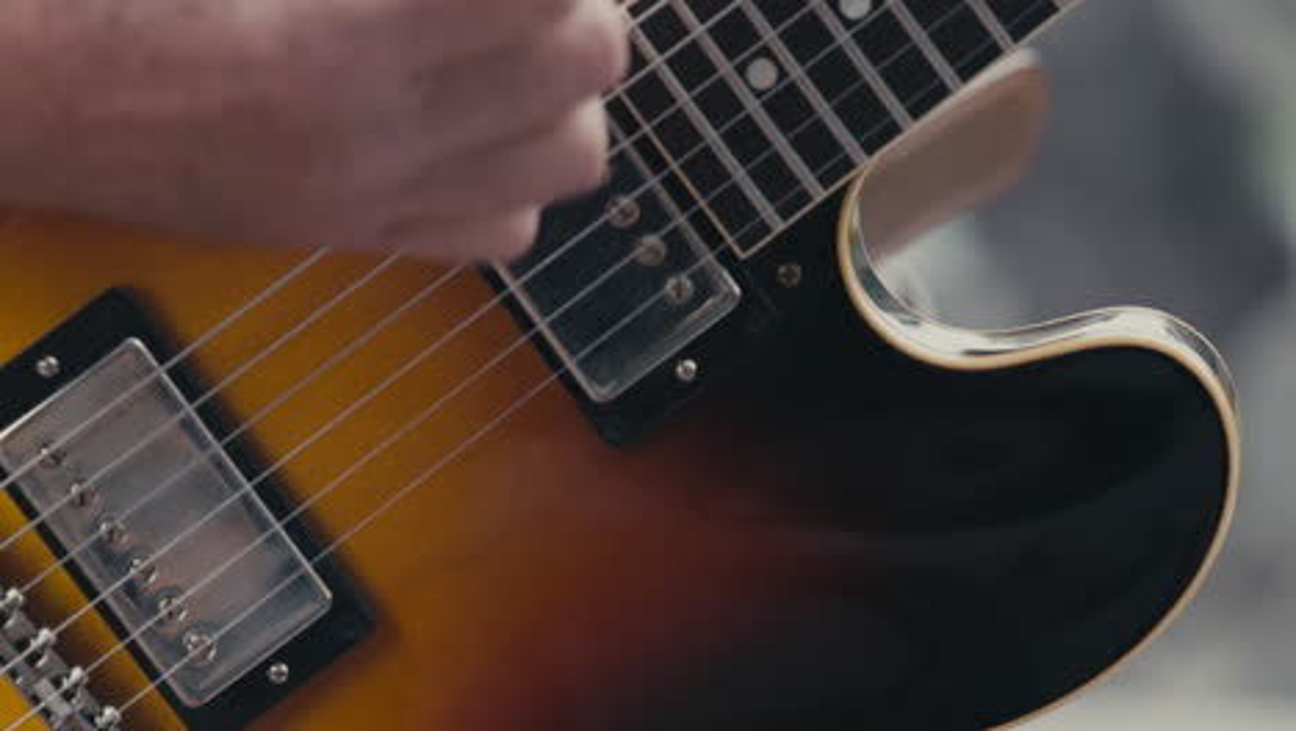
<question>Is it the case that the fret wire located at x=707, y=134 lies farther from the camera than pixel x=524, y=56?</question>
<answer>Yes.</answer>
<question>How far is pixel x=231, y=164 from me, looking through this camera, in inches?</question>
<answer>15.4 inches.</answer>
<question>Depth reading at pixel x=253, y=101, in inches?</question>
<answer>15.0 inches.</answer>
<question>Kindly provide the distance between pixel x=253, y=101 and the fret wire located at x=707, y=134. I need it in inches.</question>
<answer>4.7 inches.</answer>
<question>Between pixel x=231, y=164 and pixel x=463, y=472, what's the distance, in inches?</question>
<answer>4.7 inches.</answer>
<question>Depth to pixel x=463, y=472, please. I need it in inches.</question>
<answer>19.4 inches.</answer>
